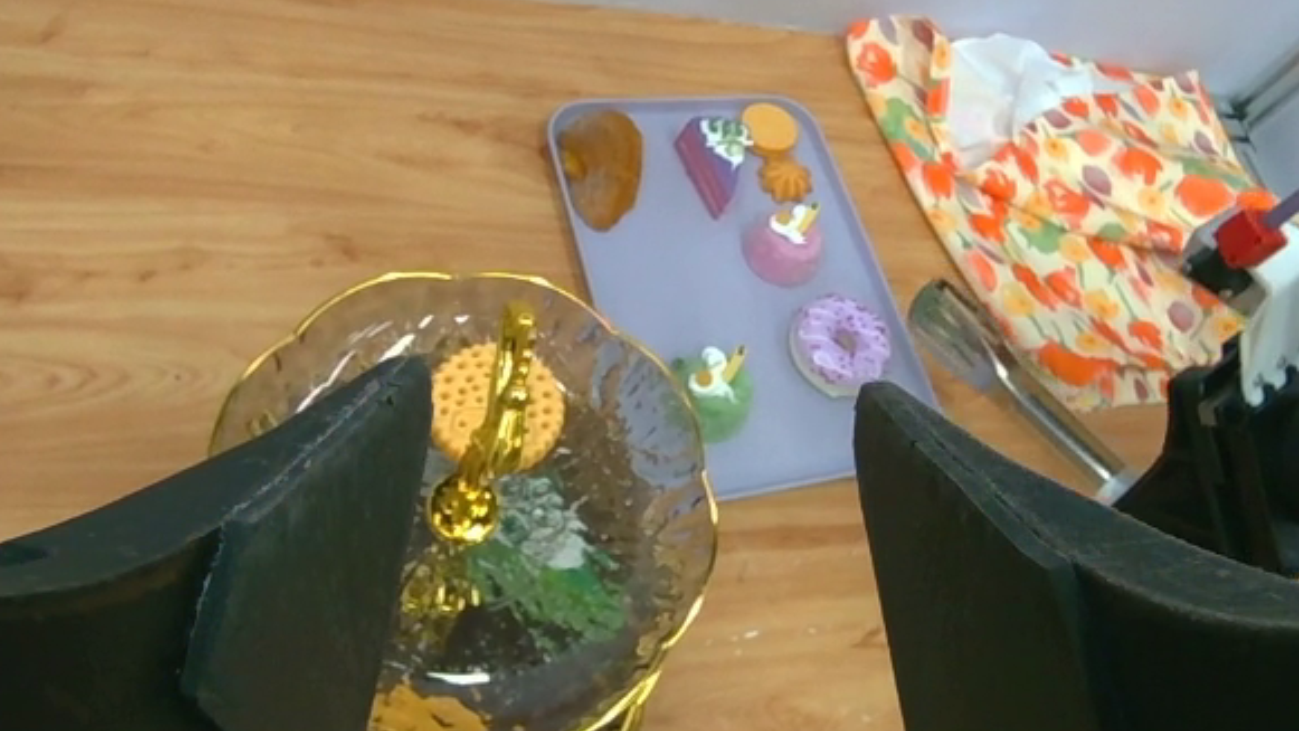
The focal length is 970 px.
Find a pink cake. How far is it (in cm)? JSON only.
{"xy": [783, 242], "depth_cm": 66.7}
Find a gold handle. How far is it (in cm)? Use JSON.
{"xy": [492, 454], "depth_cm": 32.0}
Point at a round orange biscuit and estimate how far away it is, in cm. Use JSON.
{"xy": [459, 381], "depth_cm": 33.0}
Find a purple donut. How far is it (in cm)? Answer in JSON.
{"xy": [841, 336], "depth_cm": 66.9}
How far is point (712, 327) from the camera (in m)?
0.649
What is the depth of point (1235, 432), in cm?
40.2
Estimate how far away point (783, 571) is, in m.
0.576
